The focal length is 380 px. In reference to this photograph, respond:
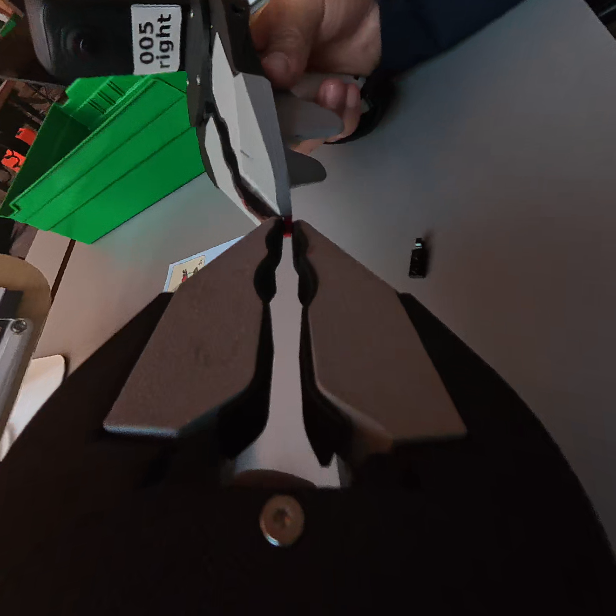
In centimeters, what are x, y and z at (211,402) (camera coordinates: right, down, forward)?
(-1.8, 1.6, 7.1)

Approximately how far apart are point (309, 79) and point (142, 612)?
239 mm

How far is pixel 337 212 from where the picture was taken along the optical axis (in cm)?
25.3

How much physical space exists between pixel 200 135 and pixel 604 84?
22.0 cm

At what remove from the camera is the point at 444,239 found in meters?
0.204

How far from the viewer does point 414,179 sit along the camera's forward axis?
227 millimetres

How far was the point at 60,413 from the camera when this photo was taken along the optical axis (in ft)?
0.223

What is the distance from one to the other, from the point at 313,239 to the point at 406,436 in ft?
0.215

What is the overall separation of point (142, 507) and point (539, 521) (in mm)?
56

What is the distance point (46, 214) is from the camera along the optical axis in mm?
405

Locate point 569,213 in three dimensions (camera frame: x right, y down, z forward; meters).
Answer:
(0.120, -0.045, 0.175)

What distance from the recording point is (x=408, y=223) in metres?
0.220

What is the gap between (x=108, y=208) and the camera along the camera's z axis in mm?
407

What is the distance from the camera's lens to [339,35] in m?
0.202

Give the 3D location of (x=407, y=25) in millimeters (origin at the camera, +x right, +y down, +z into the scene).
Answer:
(63, -178, 216)

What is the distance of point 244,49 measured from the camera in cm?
14.9
